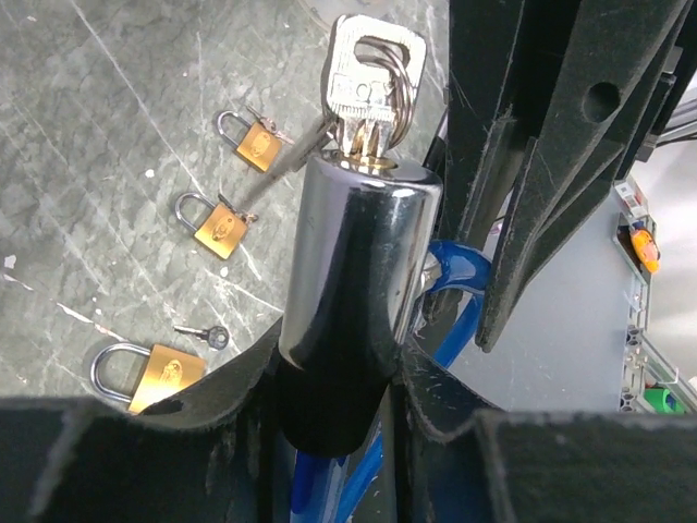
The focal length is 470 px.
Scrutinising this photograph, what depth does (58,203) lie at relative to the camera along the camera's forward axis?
329 millimetres

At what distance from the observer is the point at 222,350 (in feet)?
1.233

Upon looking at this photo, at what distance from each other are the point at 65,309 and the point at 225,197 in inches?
5.83

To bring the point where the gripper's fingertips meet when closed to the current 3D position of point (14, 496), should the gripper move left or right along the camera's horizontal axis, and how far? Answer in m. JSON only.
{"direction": "left", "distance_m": 0.021}

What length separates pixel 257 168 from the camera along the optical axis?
0.422 meters

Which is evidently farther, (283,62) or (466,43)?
(283,62)

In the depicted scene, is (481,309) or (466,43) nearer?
(466,43)

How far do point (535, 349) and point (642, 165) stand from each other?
2.182 feet

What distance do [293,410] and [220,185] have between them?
1.071 ft

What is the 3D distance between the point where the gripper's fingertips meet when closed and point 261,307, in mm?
265

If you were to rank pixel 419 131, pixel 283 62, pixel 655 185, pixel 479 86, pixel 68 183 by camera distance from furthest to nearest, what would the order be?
1. pixel 655 185
2. pixel 419 131
3. pixel 283 62
4. pixel 68 183
5. pixel 479 86

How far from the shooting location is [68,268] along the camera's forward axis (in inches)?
12.78

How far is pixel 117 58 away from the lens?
0.374 meters

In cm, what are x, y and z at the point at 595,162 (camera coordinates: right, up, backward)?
(7.7, 3.1, -14.4)

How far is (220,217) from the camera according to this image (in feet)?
1.269

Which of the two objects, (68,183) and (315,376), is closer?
(315,376)

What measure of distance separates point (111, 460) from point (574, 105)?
0.120m

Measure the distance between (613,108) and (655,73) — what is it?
19 mm

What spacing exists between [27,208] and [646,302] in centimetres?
95.3

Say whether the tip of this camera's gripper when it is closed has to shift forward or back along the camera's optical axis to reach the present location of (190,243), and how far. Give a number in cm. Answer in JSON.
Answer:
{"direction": "forward", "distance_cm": 22.8}

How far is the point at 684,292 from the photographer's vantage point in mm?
1346

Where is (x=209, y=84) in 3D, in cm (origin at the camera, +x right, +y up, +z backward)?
(-12.1, 15.5, -41.6)

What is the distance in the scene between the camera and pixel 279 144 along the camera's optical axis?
0.433 metres

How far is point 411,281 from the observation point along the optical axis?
101 mm

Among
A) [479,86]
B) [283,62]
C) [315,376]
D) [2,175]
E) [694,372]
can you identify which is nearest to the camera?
[315,376]

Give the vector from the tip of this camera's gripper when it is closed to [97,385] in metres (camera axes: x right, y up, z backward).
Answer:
(-0.164, -0.063, -0.164)

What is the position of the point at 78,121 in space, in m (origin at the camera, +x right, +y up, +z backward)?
(-0.197, 0.102, -0.348)
